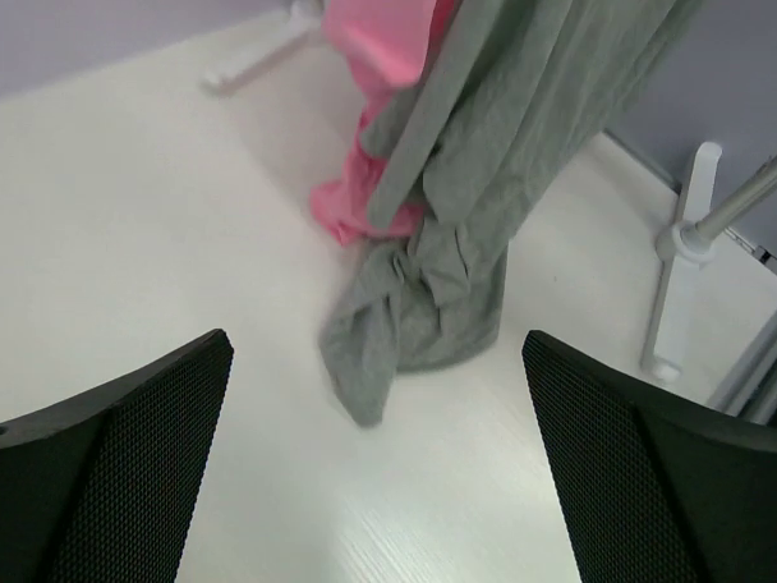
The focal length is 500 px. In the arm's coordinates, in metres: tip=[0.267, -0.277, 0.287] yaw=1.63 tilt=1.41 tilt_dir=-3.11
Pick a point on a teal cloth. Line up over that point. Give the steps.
Teal cloth: pixel (551, 49)
Where the gripper would land: (313, 488)
Error right in the image: about 0.108 m
Error up in the image: about 0.214 m
Image right, in the arm's axes = (cos(yaw), sin(yaw)) = (cos(1.63), sin(1.63)) = (-0.059, 0.998)
Image up, in the arm's axes = (-sin(yaw), cos(yaw)) = (-0.998, -0.059)
Move = error right * image right + error up * image up = 0.108 * (-0.059, 0.998) + 0.214 * (-0.998, -0.059) = (-0.220, 0.095) m
New position = tip + move = (0.267, -0.277) + (-0.220, 0.095) = (0.047, -0.182) m
Length of the move = sqrt((-0.220)^2 + 0.095^2) = 0.240 m
Lined up to begin with (within 0.02 m)? 0.240 >= 0.02, so no
